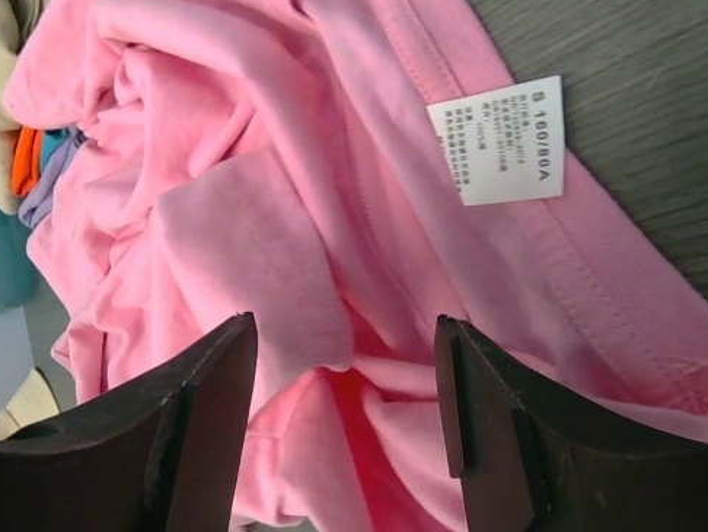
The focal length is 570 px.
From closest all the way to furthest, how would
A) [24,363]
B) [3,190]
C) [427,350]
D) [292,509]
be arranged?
[427,350] < [292,509] < [3,190] < [24,363]

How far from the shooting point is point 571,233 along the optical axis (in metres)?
0.143

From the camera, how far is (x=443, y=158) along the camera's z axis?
0.168 m

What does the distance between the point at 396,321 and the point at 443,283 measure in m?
0.020

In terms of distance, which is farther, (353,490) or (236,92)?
(236,92)

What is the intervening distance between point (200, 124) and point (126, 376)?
24.6cm

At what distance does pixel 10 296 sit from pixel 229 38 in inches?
21.75

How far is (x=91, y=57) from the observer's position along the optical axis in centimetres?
29.9

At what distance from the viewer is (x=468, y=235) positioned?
166 mm

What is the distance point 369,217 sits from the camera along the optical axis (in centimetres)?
19.4

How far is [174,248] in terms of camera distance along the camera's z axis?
0.182m

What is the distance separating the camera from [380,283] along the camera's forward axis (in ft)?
0.617

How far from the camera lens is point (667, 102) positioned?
0.126 meters

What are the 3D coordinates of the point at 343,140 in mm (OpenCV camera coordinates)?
(-4, -44, 201)

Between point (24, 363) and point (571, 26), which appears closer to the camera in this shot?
point (571, 26)

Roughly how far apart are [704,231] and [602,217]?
22 mm

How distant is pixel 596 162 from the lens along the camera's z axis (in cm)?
14.1

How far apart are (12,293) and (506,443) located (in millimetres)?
668

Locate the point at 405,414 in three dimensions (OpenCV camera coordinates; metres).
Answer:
(0.015, 0.045, 0.171)

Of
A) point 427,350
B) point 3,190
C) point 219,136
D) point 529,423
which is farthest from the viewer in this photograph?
point 3,190

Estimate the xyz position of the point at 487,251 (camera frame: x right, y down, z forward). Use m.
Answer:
(0.038, -0.004, 0.164)

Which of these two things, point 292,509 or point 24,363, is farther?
point 24,363

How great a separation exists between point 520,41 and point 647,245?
0.064 m
